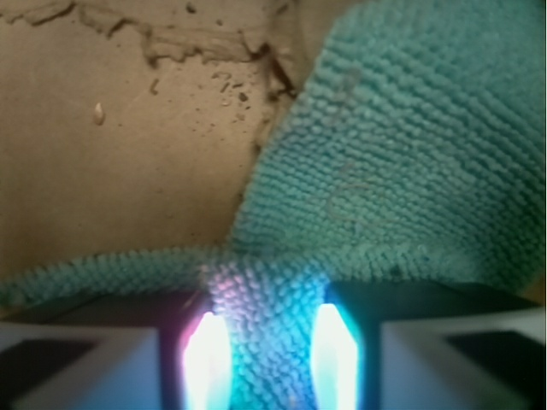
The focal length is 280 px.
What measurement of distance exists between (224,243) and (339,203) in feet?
0.088

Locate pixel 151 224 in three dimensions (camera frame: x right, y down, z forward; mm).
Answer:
(-24, 3, 62)

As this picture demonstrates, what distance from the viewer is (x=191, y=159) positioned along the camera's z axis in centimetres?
6.1

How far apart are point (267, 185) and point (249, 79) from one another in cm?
2.3

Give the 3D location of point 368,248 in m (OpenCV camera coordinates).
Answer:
(0.025, 0.009, 0.065)

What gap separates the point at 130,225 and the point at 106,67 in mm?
34

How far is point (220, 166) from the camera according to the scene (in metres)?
0.062

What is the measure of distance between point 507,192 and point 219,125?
0.218ft

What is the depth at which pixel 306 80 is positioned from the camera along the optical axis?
0.057 m

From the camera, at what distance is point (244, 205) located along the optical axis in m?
0.062

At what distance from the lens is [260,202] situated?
6.1cm

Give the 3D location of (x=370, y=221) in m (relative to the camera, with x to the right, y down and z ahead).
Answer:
(0.025, 0.003, 0.063)

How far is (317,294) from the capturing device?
6.4cm

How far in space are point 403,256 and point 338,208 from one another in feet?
0.065

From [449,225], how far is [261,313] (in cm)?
4.8

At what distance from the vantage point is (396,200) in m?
0.062

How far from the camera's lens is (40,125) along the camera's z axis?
0.182 ft

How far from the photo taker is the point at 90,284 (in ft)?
0.196
